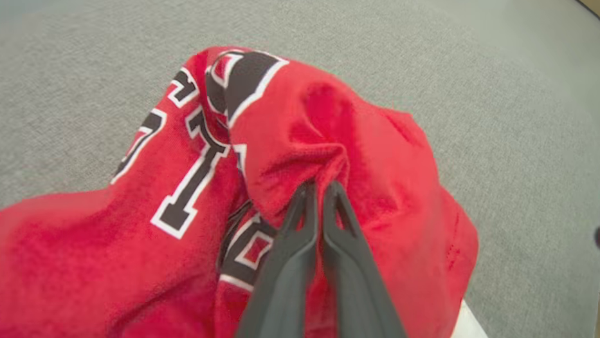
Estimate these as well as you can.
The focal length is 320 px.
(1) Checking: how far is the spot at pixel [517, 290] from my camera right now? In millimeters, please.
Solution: 185 millimeters
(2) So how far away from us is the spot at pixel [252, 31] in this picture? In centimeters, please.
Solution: 26.2 centimeters
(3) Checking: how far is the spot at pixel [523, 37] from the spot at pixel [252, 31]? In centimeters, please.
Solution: 134.0 centimeters
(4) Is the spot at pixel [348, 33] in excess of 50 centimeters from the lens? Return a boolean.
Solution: False
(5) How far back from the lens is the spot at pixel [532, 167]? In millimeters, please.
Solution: 250 millimeters
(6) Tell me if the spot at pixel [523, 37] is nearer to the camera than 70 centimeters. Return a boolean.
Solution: False
